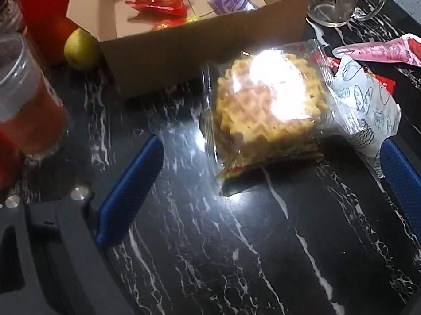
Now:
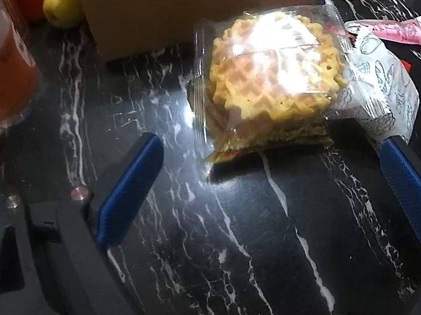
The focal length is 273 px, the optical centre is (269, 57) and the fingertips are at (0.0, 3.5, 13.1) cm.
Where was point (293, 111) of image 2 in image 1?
[284, 134]
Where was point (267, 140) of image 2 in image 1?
[266, 157]
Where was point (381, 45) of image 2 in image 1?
[360, 70]
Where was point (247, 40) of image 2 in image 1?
[244, 79]
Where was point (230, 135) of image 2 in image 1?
[236, 155]
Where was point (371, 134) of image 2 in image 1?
[357, 147]
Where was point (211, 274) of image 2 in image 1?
[226, 270]
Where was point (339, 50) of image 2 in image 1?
[321, 80]
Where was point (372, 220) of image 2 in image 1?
[362, 220]
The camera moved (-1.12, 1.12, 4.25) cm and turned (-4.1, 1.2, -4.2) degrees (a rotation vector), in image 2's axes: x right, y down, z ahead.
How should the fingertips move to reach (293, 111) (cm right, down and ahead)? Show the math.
In image 1: (284, 134)
Lens distortion: small
Without the rotation = (284, 134) rotated by (4.1, -1.2, 4.2) degrees = (273, 114)
Shift in x = 273 − 293 = -20 px
Pixels from centre = 273 − 269 = 4 px
Depth = (focal length × move right − pixels from centre × move ahead) / shift = (273 × (-1.12) − 4 × 4.25) / (-20) = (-305.76 − 17) / (-20) = -322.76 / (-20) = 16.1 cm
Right of the camera = (x − centre x) × depth / focal length = (293 − 269) × 16.1 / 273 = 1.4 cm
Down from the camera = (y − centre y) × depth / focal length = (111 − 57) × 16.1 / 273 = 3.2 cm
From the fingertips = (right, down, depth) − fingertips = (1.4, 3.2, 16.1) − (0.0, 3.5, 13.1) = (1.4, -0.3, 3.0) cm
Between the fingers? no
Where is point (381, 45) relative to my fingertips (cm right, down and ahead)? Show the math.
In image 1: (360, 70)
Lens distortion: too large to triangulate
Estimated depth ≈ 21.2 cm
Right of the camera ≈ 9.3 cm
Down from the camera ≈ -1.0 cm
From the fingertips = (right, down, depth) − fingertips = (9.3, -1.0, 21.2) − (0.0, 3.5, 13.1) = (9.3, -4.5, 8.1) cm
Between the fingers? no
